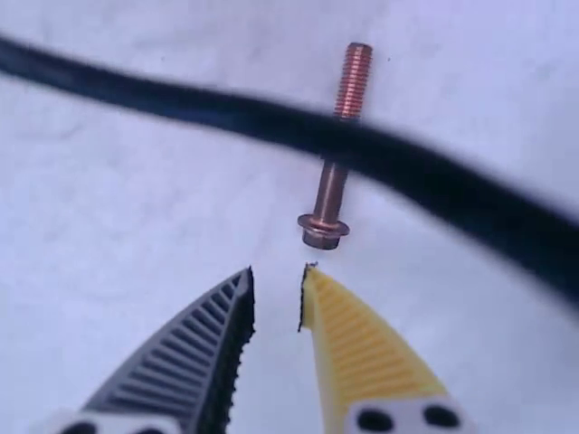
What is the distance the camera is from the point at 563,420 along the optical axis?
8.58 inches

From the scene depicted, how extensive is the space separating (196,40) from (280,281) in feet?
0.33

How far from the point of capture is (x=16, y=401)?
0.625 feet

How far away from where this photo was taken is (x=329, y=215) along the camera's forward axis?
0.524ft

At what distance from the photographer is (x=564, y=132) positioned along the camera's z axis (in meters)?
0.16

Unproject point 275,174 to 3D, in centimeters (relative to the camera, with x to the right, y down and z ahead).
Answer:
(-0.6, -1.8, 16.0)

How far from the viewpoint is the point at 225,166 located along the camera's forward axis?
0.16 metres

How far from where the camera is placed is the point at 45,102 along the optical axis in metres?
0.15

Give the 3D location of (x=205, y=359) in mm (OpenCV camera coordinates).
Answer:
(-19, 31, 91)

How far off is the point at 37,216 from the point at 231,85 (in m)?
0.09

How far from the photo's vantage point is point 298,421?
0.683 ft

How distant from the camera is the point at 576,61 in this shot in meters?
0.15

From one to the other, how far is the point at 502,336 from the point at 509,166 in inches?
3.30

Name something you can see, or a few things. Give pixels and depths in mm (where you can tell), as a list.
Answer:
- black cable [272, 118]
- copper bolt [332, 185]: 159 mm

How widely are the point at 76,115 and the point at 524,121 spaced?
16.8 centimetres

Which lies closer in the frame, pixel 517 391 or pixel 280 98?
pixel 280 98

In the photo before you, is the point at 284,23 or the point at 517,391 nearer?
the point at 284,23
